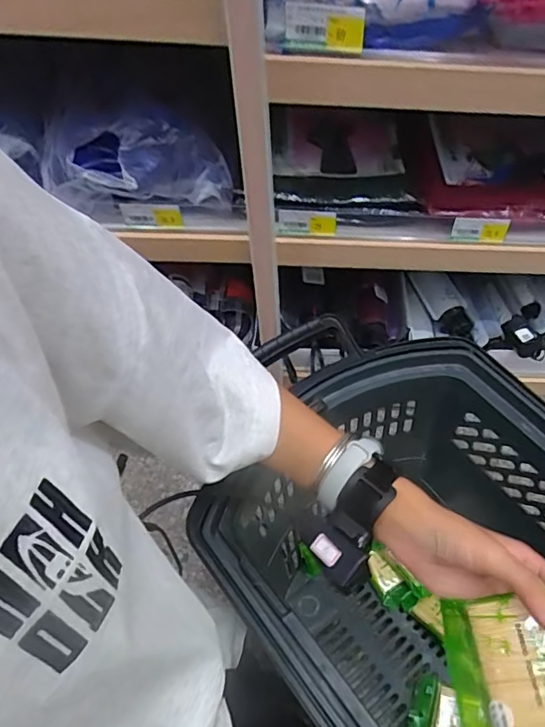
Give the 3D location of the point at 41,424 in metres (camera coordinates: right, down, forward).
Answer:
(-0.087, 0.025, 0.204)

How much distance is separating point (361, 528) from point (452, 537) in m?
0.071

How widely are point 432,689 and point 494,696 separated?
15.46 inches

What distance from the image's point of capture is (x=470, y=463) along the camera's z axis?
0.599 m

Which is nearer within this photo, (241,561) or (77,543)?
(77,543)

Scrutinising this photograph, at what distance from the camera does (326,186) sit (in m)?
0.747

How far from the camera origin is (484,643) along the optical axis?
0.291 metres

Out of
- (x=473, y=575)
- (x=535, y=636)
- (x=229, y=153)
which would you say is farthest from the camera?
(x=229, y=153)

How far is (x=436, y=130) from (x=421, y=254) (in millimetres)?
169

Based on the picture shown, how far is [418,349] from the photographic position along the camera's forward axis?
1.826 feet

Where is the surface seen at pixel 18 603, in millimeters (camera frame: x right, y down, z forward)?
(-88, 85, 178)

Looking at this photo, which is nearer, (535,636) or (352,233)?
(535,636)

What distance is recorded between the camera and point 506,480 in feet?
1.819

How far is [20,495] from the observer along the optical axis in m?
0.187

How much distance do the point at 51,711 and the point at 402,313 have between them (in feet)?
2.627

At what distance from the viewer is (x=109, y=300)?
0.258 metres

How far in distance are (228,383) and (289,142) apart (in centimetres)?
49.9

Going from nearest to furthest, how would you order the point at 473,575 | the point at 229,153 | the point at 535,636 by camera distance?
the point at 535,636 → the point at 473,575 → the point at 229,153

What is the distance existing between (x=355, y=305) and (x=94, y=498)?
0.727m

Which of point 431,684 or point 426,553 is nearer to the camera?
point 426,553

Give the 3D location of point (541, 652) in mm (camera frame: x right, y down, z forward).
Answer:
(165, 177, 267)

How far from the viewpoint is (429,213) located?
2.335 ft

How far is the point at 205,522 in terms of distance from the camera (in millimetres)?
439
